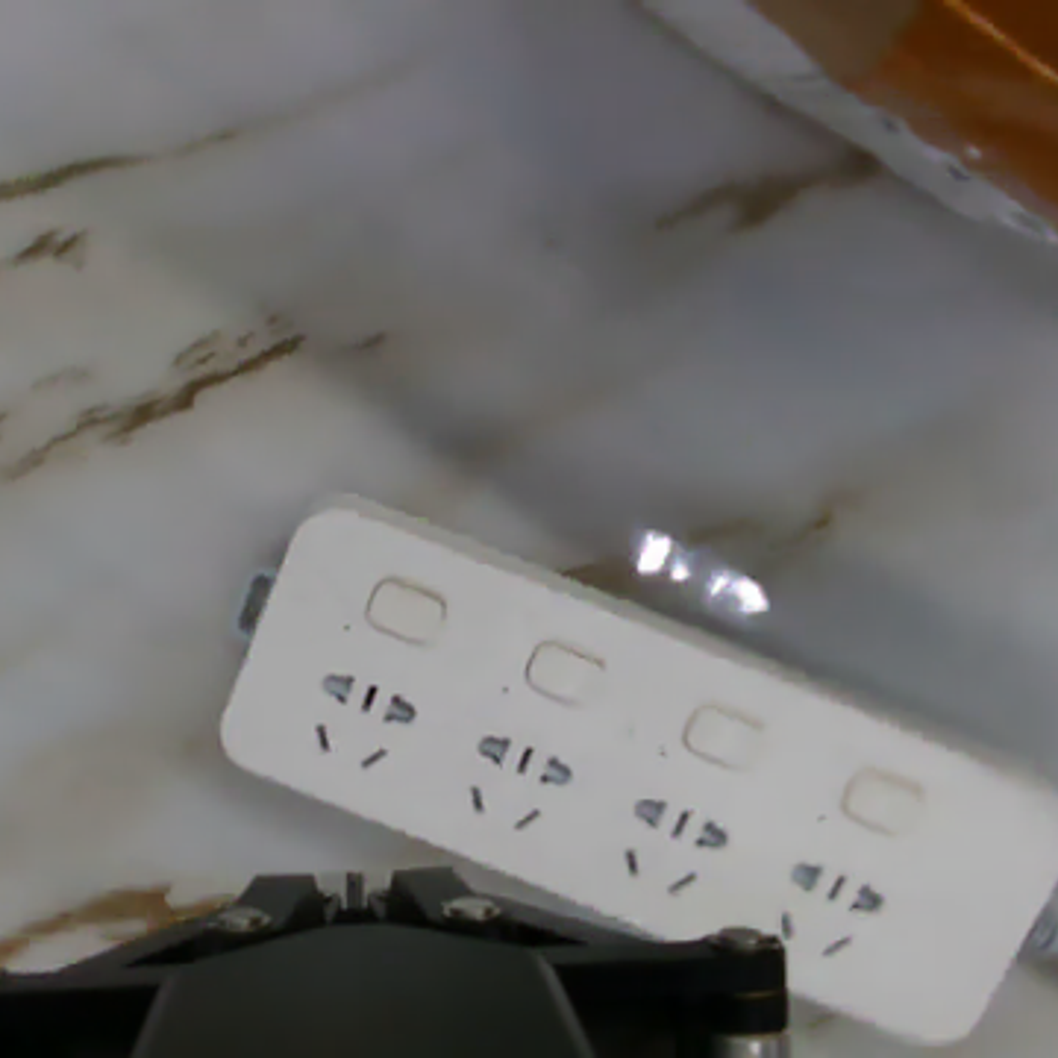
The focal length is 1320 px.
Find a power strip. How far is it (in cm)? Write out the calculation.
Location: (480, 703)
Edge pixels: (262, 616), (1028, 926)
Size in the image = sqrt((1028 - 262)^2 + (926 - 616)^2) = 826 px
Actual size: about 20.7 cm
Depth = focal length * actual size / size in the image = 1320 * 20.7 / 826 = 33.1 cm
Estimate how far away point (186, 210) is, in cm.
33.7
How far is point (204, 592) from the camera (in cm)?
35.8
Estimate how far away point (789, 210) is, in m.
0.33
